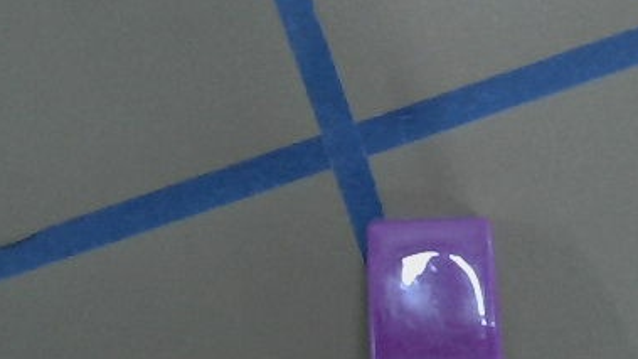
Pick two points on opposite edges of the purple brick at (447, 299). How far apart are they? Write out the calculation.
True size ≈ 3.1 cm
Edges: (369, 303), (495, 298)
Apparent size = √((495 − 369)² + (303 − 298)²) = 126 px
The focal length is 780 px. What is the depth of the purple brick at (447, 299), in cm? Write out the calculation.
Distance = focal length × true size ÷ apparent size = 780 × 3.1 ÷ 126 = 19.2 cm
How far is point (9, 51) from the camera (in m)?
0.222
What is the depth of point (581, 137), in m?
0.217
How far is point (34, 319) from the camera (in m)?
0.220
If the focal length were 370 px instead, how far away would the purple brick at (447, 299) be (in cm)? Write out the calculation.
Distance = focal length × true size ÷ apparent size = 370 × 3.1 ÷ 126 = 9.1 cm
